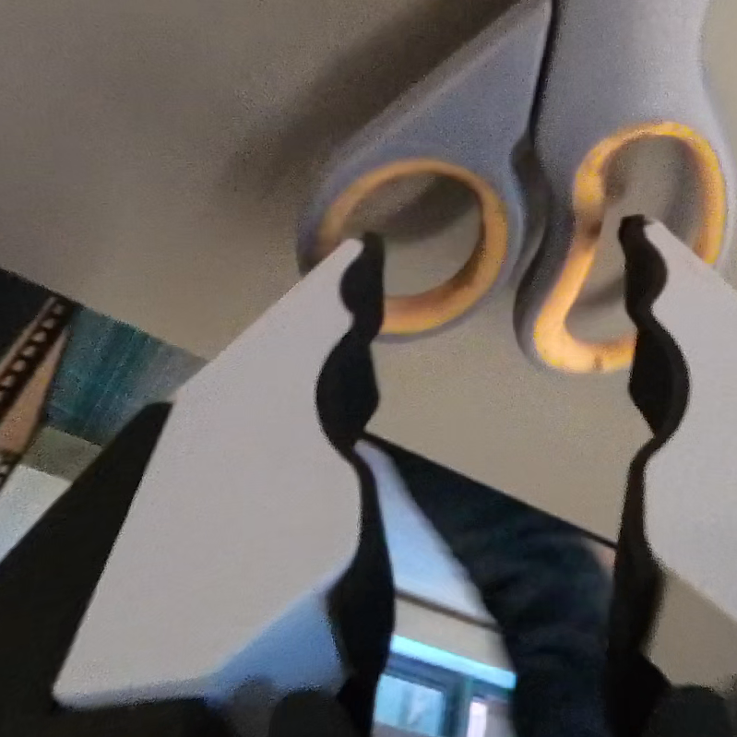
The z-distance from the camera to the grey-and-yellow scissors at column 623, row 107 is 11 cm.
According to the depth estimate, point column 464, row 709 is 214 cm from the camera.
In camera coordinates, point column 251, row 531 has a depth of 8 cm.
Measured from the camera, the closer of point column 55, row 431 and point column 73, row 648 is point column 73, row 648.
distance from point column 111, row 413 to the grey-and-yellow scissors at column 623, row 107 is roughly 176 cm
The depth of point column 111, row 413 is 177 cm.
